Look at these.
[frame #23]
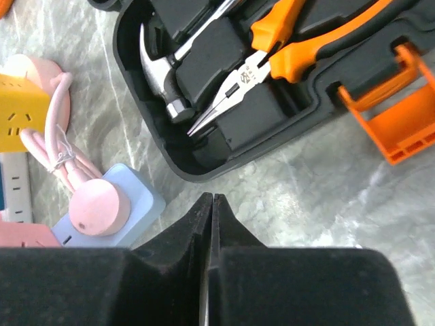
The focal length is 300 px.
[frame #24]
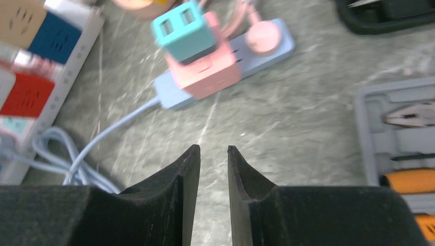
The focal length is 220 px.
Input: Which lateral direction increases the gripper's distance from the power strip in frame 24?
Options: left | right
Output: right
